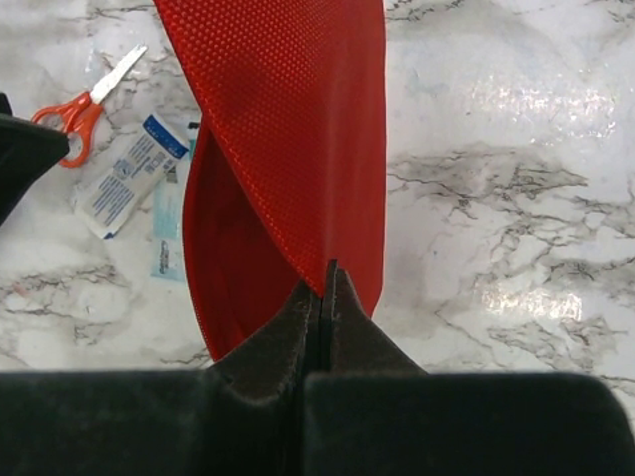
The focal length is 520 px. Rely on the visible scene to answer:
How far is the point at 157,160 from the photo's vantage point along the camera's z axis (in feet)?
1.005

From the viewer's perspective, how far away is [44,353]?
36.0cm

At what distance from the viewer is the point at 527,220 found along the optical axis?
0.285 meters

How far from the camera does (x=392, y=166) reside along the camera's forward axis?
0.294 m

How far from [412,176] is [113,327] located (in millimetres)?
213

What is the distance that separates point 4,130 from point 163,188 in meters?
0.103

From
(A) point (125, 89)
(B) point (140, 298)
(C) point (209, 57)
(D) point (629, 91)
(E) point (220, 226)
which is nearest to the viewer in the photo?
(C) point (209, 57)

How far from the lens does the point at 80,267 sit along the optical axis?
343 millimetres

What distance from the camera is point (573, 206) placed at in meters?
0.279

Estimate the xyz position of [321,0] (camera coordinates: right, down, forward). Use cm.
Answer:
(0.1, -5.6, 12.1)

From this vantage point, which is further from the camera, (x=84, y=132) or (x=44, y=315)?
(x=44, y=315)

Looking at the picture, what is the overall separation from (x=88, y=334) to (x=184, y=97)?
0.547 ft

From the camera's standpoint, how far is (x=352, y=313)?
0.356 feet

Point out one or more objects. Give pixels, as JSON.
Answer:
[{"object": "red mesh pouch", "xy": [285, 117]}]

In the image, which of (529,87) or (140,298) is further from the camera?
(140,298)

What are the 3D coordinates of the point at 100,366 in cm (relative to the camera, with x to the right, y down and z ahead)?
(-14.2, 8.4, 35.4)

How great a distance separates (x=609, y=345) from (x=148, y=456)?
1.032 ft

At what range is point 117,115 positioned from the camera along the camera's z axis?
1.047 feet
